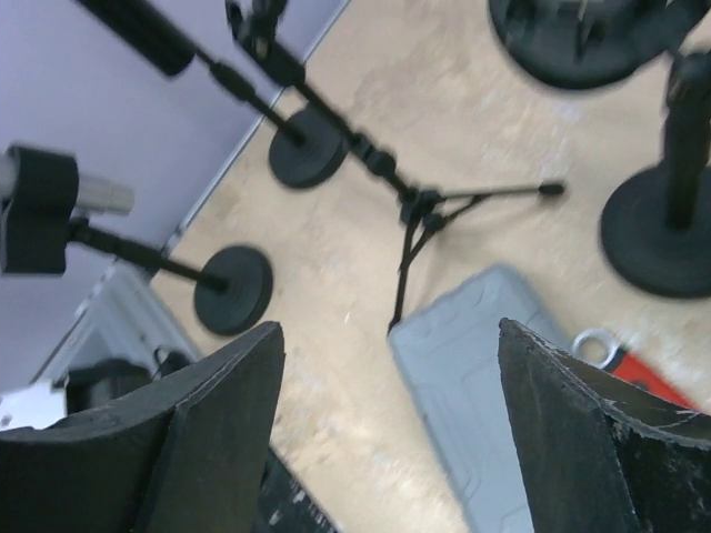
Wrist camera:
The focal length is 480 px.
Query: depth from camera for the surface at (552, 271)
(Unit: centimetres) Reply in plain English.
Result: Measured from the camera, the surface at (552, 271) is 38.3 cm away.
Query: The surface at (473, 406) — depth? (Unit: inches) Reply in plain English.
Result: The surface at (473, 406) sits 13.2 in from the camera.
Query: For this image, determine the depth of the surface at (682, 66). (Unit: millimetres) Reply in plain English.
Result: The surface at (682, 66) lies at roughly 198 mm from the camera.
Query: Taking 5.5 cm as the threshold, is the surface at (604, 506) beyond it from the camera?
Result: Yep.
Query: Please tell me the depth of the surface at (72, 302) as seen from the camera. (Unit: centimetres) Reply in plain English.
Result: Along the camera's viewing axis, the surface at (72, 302) is 68.5 cm out.
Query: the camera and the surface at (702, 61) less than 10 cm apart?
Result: Nope.
